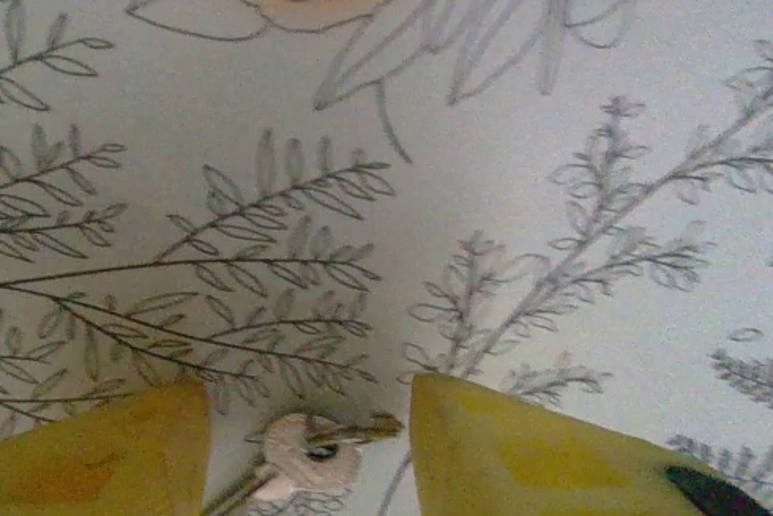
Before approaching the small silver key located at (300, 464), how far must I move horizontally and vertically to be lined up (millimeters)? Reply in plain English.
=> 1 mm to the left and 12 mm down, roughly.
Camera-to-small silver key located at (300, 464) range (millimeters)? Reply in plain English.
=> Roughly 98 mm.
